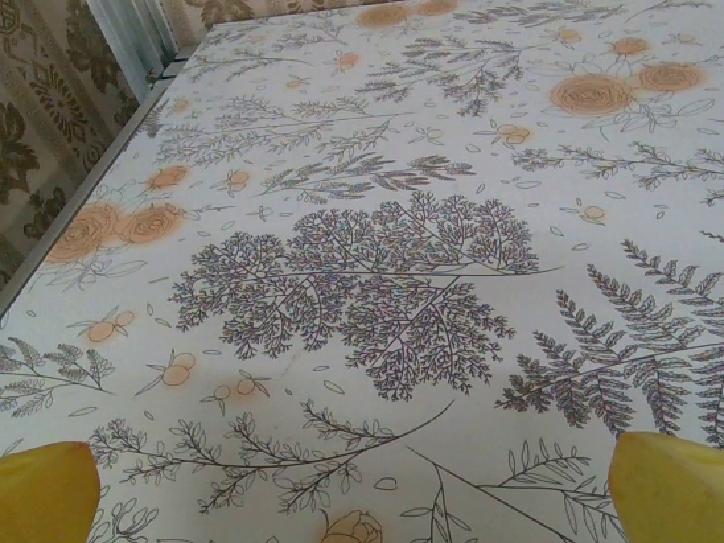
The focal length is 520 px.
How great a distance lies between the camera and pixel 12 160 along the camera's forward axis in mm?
334

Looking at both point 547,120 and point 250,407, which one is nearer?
point 250,407

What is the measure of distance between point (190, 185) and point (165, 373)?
121mm

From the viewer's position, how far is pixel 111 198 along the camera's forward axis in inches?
11.23

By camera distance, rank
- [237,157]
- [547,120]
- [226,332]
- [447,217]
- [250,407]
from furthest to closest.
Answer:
[237,157]
[547,120]
[447,217]
[226,332]
[250,407]

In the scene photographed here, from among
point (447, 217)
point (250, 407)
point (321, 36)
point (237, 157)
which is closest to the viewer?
point (250, 407)

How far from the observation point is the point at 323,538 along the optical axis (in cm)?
15.0

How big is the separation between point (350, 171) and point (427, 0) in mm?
209

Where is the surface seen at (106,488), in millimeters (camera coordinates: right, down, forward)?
(-87, 74, 170)

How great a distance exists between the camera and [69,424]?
0.189 metres

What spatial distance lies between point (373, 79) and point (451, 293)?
0.181m

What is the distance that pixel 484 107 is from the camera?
285 mm

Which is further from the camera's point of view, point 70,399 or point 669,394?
point 70,399

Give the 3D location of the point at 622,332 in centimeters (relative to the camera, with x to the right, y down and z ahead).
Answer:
(9.0, 2.1, 18.0)

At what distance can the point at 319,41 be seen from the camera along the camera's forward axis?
378 mm

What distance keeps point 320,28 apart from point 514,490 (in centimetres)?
35.7

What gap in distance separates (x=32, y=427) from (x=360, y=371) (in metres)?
0.128

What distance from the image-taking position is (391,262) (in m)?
0.219

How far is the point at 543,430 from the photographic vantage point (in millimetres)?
162

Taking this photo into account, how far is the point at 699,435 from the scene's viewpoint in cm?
15.4

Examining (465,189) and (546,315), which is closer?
(546,315)

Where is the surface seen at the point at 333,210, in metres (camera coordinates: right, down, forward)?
(-0.014, -0.029, 0.248)

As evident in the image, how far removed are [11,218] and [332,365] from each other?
0.273 metres
